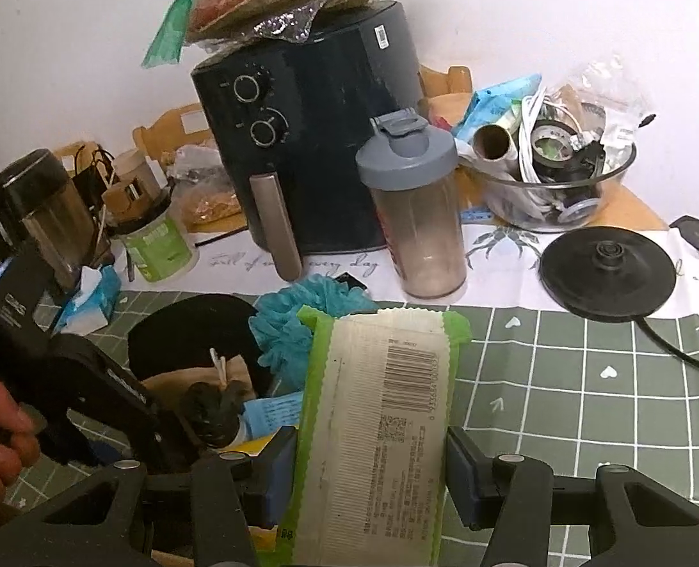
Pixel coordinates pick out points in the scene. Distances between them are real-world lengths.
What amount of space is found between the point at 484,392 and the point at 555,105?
315 millimetres

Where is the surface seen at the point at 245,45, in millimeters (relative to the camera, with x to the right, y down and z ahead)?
(-118, -268, 483)

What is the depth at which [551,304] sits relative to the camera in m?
0.433

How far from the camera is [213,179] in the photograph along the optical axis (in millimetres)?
803

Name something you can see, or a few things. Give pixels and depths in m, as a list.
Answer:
- long green-edged pack [378, 421]: 0.133 m
- tissue pack [86, 300]: 0.619 m
- grey-lidded shaker bottle [417, 210]: 0.403 m
- dark air fryer [315, 147]: 0.488 m

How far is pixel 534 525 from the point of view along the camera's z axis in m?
0.069

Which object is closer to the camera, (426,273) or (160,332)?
(160,332)

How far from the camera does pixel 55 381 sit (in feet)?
0.777

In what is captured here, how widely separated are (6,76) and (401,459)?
1658 mm

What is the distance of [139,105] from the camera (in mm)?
1015

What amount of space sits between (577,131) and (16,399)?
1.853 feet

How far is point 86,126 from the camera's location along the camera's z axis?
1.133m

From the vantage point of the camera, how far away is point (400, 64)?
1.626 feet

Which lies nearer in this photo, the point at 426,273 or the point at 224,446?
the point at 224,446

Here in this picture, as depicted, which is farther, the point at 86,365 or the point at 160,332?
the point at 160,332

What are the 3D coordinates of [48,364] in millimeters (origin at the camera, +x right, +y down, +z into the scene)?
(-171, 42, 231)

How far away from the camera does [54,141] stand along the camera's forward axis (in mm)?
1233

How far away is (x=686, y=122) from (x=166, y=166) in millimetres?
924
